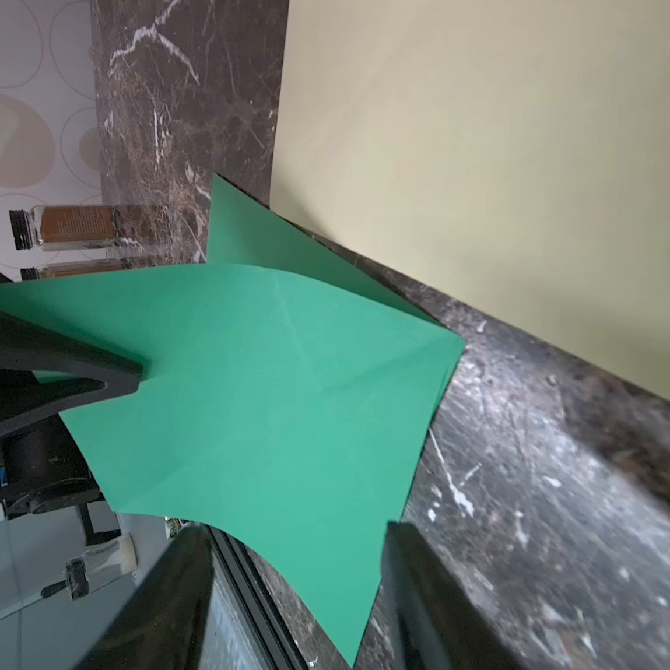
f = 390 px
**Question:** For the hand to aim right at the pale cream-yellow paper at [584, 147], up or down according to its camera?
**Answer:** up

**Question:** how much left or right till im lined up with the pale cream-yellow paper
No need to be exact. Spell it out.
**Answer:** right by seven centimetres

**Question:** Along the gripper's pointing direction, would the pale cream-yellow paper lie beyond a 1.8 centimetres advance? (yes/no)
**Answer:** yes

